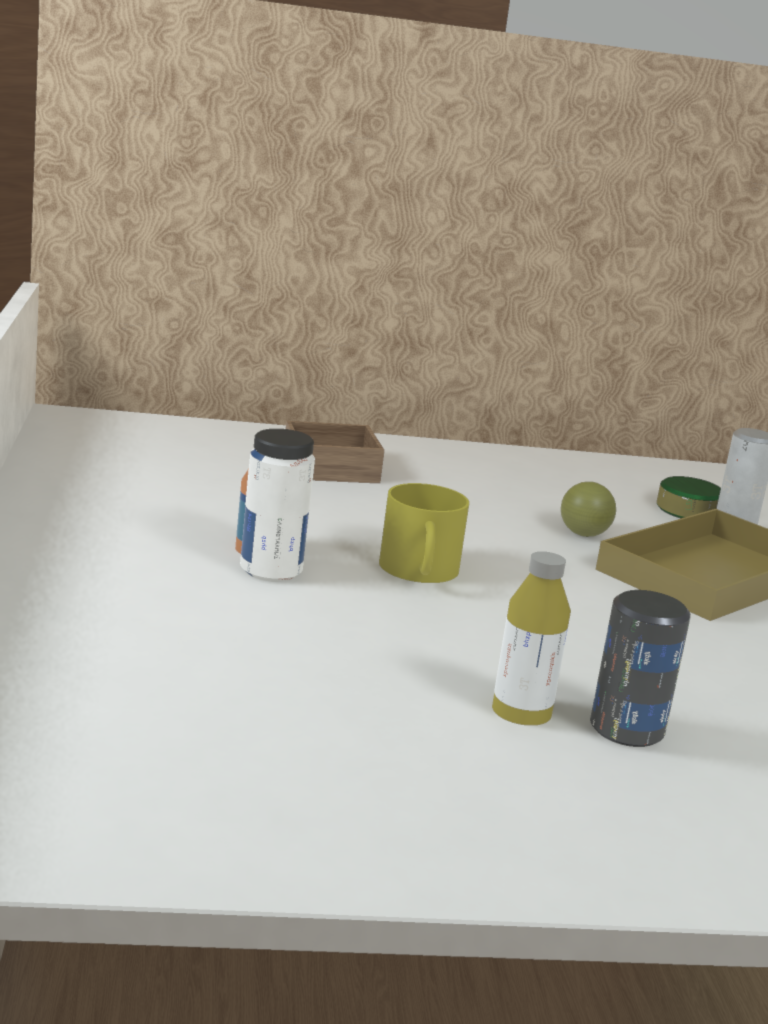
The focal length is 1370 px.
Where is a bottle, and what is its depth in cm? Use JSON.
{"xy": [533, 644], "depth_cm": 116.3}
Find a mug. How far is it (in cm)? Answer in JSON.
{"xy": [423, 532], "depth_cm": 144.1}
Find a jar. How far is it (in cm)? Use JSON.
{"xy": [277, 504], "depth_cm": 138.1}
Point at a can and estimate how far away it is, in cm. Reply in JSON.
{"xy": [745, 475], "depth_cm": 167.7}
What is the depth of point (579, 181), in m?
1.94
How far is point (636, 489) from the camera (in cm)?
185.8
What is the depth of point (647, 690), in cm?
115.4
